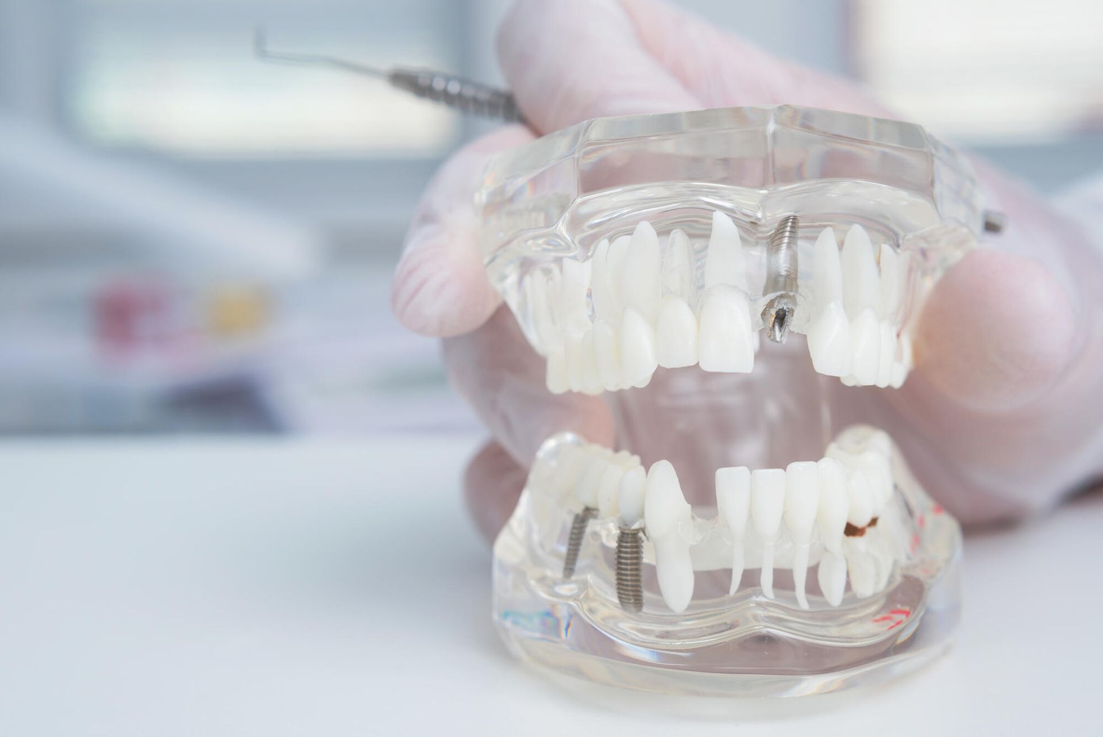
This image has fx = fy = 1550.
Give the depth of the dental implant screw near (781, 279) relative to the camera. The dental implant screw near (781, 279) sits about 20.9 centimeters away.
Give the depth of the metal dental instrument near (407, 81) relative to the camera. The metal dental instrument near (407, 81) sits about 29.5 centimeters away.
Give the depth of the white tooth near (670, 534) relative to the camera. The white tooth near (670, 534) sits about 21.1 centimeters away.
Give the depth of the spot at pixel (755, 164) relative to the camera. The spot at pixel (755, 164) sits about 20.3 centimeters away.
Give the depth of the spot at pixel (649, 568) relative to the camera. The spot at pixel (649, 568) sits about 21.7 centimeters away.
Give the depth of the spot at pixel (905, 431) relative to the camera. The spot at pixel (905, 431) sits about 30.2 centimeters away.
